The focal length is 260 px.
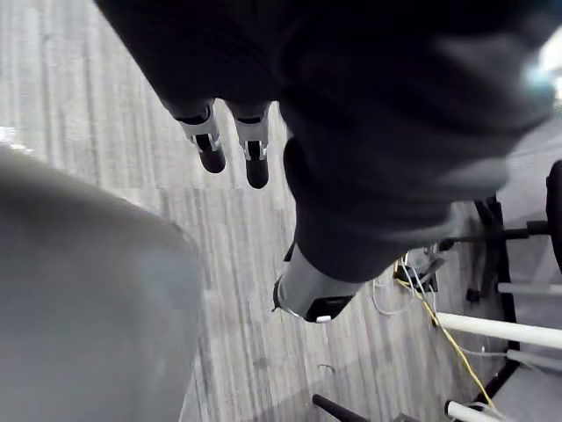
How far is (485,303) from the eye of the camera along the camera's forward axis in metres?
1.46

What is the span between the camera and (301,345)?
0.78 metres

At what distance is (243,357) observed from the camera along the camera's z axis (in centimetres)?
67.5

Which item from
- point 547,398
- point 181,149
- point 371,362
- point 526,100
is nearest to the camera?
point 526,100

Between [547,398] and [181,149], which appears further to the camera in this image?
[547,398]

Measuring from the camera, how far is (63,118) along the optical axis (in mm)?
473

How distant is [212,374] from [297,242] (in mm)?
660

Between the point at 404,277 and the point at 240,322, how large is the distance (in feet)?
2.32

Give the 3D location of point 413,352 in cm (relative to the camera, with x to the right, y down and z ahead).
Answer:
(50.0, 52.9, 107.3)

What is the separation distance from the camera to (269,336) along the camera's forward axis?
71.9 centimetres

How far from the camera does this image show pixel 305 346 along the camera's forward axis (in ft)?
2.59

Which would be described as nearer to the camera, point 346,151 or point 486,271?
point 346,151

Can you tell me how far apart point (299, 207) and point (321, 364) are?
86.8 centimetres

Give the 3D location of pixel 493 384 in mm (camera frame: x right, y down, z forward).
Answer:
(1041, 836, 1355)

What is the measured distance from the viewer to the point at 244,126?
0.488 ft

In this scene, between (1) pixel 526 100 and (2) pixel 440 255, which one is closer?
(1) pixel 526 100

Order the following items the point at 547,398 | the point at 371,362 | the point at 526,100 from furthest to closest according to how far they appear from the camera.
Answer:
the point at 547,398, the point at 371,362, the point at 526,100

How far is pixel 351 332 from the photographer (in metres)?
0.90

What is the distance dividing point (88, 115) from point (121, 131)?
2.22 inches

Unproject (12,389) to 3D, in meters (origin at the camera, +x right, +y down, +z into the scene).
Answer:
(-0.155, 0.095, 0.147)

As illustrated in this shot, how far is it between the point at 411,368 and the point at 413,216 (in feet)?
4.07

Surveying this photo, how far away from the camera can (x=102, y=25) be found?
0.52m

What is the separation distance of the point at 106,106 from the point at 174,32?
577 mm
